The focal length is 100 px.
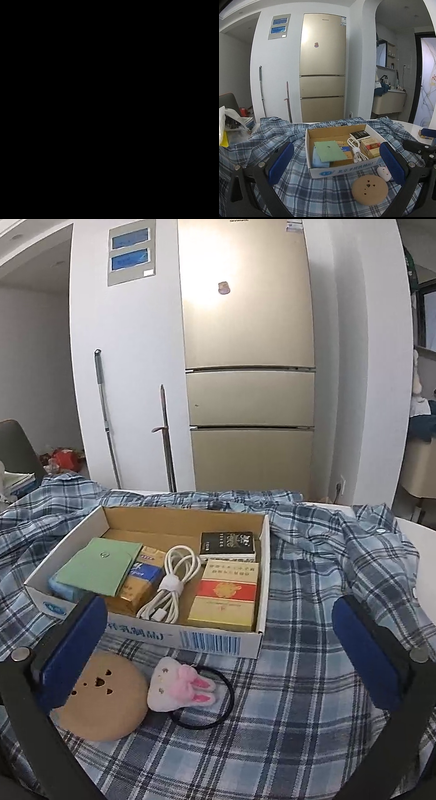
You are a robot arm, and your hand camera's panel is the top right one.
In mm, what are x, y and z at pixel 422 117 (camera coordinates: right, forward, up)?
(1798, 1316, -146)

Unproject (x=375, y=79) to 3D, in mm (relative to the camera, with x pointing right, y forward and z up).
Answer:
(695, 1356, 433)

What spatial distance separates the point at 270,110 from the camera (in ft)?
5.165

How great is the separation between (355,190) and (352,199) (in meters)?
0.022

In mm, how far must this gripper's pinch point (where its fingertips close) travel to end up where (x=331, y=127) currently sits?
247

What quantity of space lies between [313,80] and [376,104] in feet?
3.396

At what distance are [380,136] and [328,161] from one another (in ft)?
0.650

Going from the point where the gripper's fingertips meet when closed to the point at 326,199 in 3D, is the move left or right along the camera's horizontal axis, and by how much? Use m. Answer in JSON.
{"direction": "left", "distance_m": 0.020}

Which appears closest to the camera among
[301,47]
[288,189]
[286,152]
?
[286,152]

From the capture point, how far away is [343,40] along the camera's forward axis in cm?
101.0

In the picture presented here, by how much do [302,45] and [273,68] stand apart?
72.7 centimetres

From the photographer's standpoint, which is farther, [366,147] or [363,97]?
[363,97]

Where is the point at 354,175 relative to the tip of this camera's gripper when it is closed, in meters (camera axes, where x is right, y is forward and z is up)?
(0.051, 0.080, -0.126)

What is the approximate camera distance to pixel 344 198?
0.147 metres

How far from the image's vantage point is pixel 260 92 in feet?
4.749

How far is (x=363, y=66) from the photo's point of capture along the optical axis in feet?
4.080

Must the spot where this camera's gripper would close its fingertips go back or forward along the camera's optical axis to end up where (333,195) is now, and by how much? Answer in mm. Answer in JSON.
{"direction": "forward", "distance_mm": 27}

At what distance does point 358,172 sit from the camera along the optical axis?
0.214 meters

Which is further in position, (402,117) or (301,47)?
(402,117)

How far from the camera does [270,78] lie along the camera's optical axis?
1.424 m

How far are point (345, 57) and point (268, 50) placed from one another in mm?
1243

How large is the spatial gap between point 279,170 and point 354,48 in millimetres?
1701

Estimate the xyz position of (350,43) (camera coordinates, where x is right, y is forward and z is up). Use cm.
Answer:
(36.5, 146.6, 111.2)

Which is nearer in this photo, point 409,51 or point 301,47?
point 301,47

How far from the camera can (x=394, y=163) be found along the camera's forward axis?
0.065 m

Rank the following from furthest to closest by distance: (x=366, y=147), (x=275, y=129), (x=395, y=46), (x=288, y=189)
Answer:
(x=395, y=46)
(x=275, y=129)
(x=366, y=147)
(x=288, y=189)

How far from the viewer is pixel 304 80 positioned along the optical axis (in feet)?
3.553
